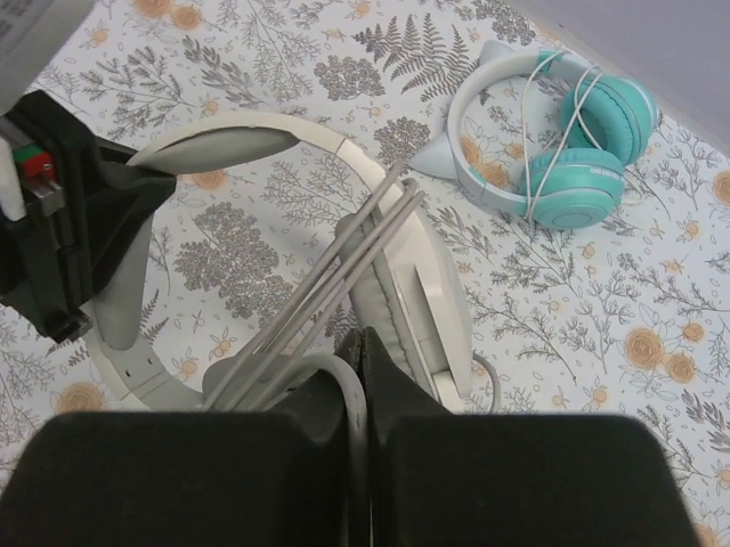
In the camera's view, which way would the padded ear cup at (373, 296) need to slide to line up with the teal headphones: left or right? right
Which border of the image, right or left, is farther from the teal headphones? left
